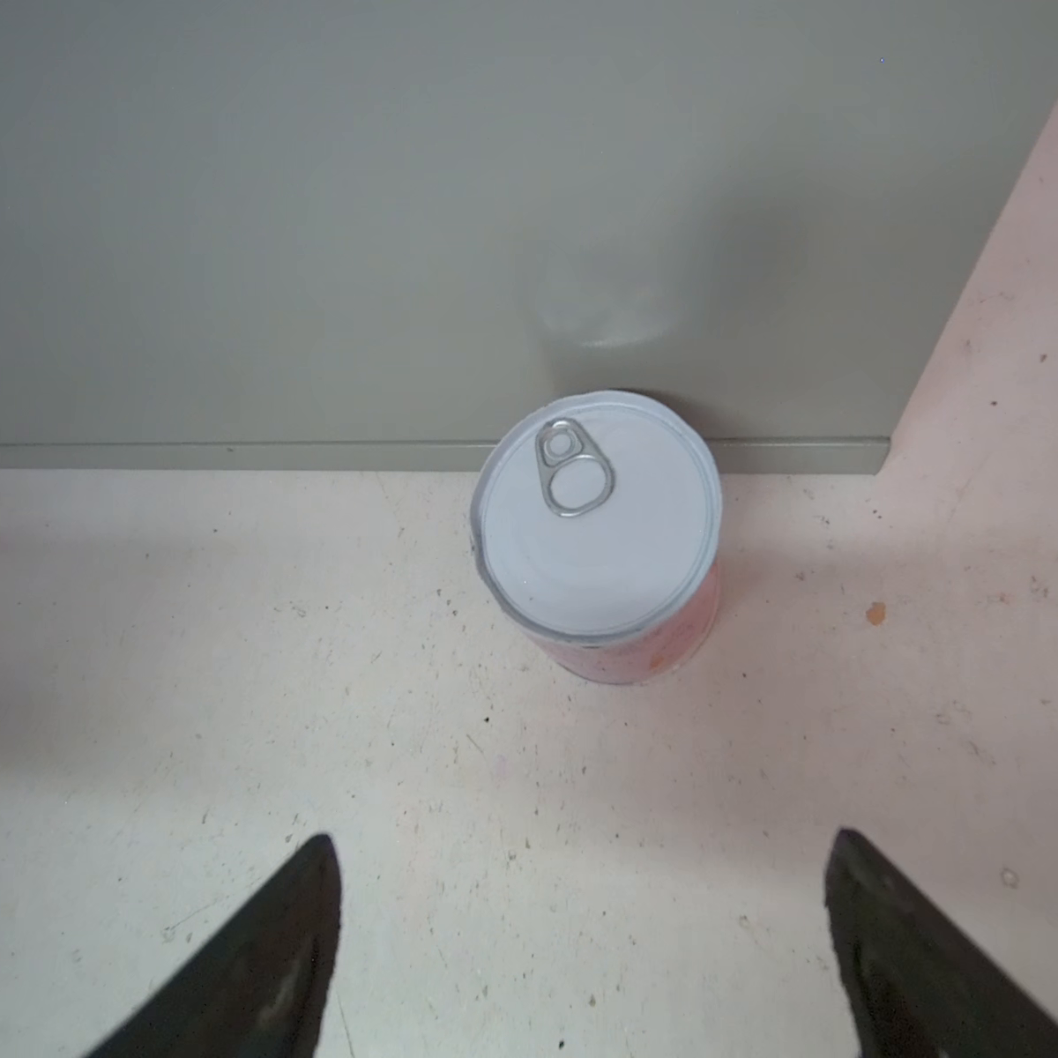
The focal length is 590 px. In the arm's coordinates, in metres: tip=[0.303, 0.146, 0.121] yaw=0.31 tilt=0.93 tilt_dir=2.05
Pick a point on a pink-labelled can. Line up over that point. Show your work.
Pink-labelled can: at (599, 501)
Where the gripper would land: (642, 848)
Offset right in the image ≈ 0.000 m
Offset up in the image ≈ 0.086 m
Image right, in the arm's axes = (cos(yaw), sin(yaw)) = (cos(0.31), sin(0.31)) = (0.952, 0.305)
Image up, in the arm's axes = (-sin(yaw), cos(yaw)) = (-0.305, 0.952)
Move = offset right * image right + offset up * image up = 0.000 * (0.952, 0.305) + 0.086 * (-0.305, 0.952) = (-0.026, 0.082) m
Goal = tip + move = (0.303, 0.146) + (-0.026, 0.082) = (0.277, 0.228) m
Distance to move = sqrt((-0.026)^2 + 0.082^2) = 0.086 m
Lined up before moving (within 0.02 m)? 0.086 >= 0.02, so no
